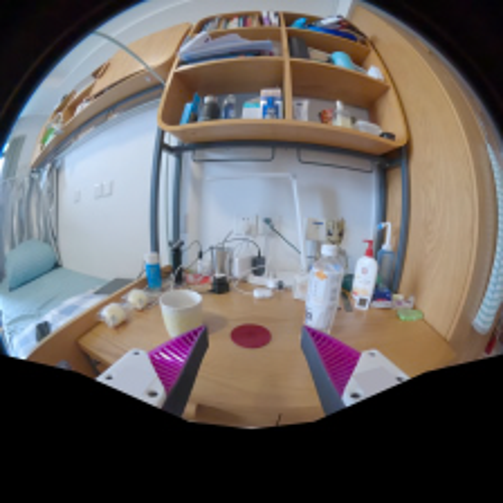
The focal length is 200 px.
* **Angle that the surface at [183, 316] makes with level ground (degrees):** 82
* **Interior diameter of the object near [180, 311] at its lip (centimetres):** 9
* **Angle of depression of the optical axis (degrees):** 13
